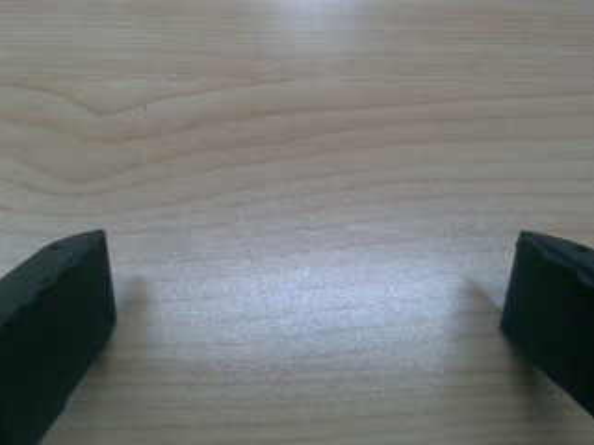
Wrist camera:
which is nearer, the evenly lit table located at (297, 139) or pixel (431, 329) Pixel (431, 329) is in front.
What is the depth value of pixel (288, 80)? About 5.0 inches.
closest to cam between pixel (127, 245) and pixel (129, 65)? Looks like pixel (127, 245).
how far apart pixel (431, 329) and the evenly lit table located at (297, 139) The distance is about 2.4 inches.
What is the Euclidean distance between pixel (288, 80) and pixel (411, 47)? ~1.7 inches
